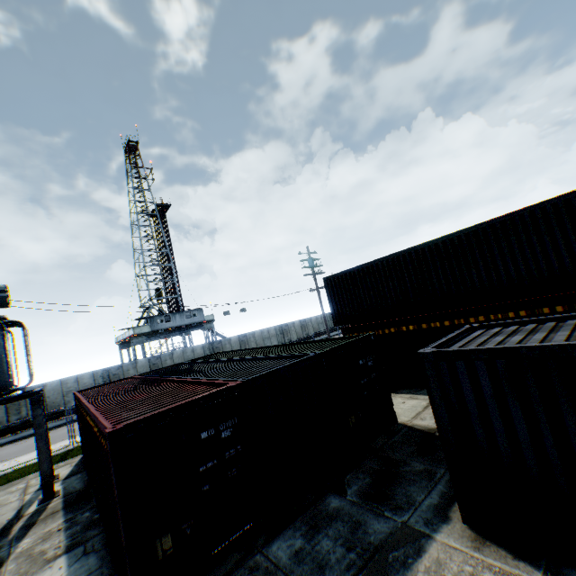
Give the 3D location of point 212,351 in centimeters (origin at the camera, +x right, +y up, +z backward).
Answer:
(-920, -777, -3525)

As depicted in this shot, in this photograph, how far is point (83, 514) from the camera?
8320 millimetres

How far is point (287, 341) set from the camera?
42.5 metres

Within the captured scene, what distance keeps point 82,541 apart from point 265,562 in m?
5.15

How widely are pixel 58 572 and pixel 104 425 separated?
392 centimetres

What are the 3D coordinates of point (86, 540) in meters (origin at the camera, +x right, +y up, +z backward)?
(-4.92, -6.18, -7.05)

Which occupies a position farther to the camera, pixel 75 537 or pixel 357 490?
pixel 75 537

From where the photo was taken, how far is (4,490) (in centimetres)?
1164

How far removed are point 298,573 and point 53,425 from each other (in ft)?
90.1

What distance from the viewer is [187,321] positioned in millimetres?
37750

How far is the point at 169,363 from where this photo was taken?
3195 centimetres

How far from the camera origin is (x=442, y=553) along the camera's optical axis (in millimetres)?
4566

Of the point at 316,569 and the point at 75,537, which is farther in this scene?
the point at 75,537

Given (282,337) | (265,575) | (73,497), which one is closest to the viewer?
(265,575)

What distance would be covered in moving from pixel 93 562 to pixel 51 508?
179 inches

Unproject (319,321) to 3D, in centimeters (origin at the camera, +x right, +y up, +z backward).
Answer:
(511, -555, -4738)

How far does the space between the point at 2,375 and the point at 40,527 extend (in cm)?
492

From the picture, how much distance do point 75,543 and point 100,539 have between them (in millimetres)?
701

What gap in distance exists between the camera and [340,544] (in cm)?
517

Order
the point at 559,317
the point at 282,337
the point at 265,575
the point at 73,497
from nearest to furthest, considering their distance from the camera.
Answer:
the point at 265,575 < the point at 559,317 < the point at 73,497 < the point at 282,337

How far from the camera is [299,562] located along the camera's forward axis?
502 cm

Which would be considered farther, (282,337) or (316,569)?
(282,337)

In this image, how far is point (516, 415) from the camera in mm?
4312
